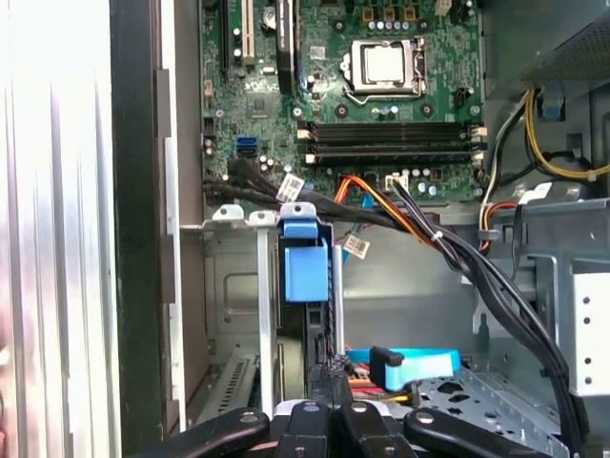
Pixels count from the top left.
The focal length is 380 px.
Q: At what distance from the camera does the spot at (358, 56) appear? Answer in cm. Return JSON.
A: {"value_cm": 32.4}
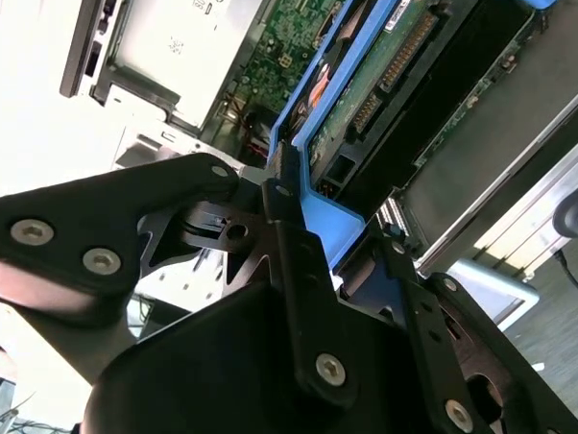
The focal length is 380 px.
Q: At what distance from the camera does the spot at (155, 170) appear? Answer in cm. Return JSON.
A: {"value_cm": 9.6}
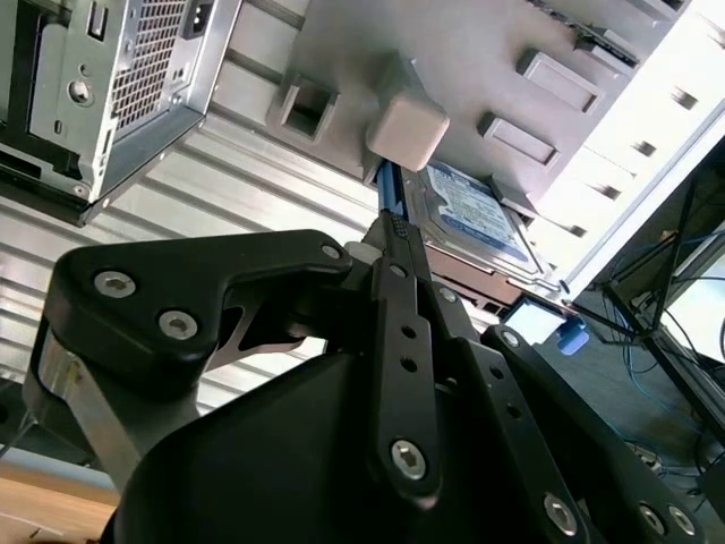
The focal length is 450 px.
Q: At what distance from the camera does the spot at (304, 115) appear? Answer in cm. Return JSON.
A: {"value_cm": 30.4}
